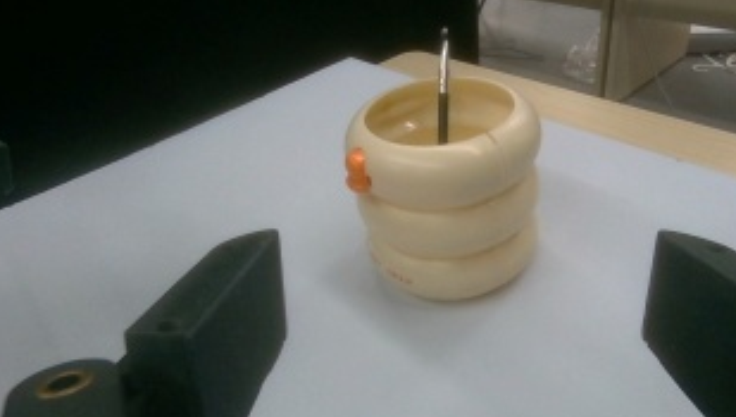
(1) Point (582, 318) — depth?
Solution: 27 cm
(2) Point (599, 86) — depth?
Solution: 175 cm
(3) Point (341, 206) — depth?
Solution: 39 cm
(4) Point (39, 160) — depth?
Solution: 62 cm
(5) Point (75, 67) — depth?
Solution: 62 cm
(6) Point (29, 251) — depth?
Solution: 41 cm
